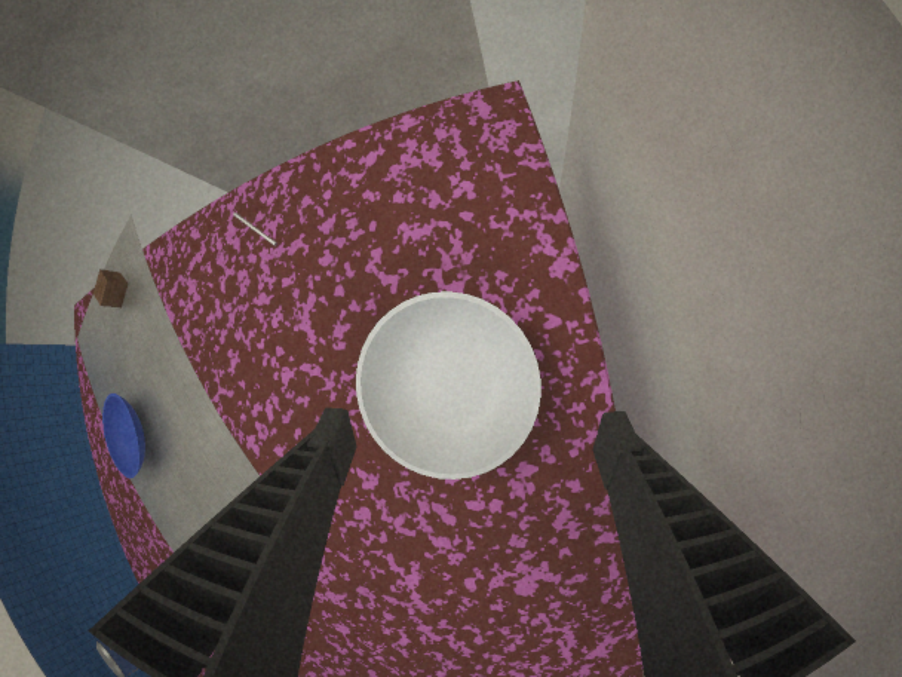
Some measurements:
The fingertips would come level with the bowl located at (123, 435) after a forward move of 10 centimeters.
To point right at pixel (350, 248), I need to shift 8 centimeters to the left and 2 centimeters up.
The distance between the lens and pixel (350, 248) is 24 centimeters.
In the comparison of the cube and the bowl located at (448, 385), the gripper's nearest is the bowl.
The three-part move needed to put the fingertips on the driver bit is 17 centimeters to the left, 3 centimeters up and 17 centimeters forward.
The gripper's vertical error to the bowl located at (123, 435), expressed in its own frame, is 15 centimeters down.
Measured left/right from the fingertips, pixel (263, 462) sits 16 centimeters to the left.
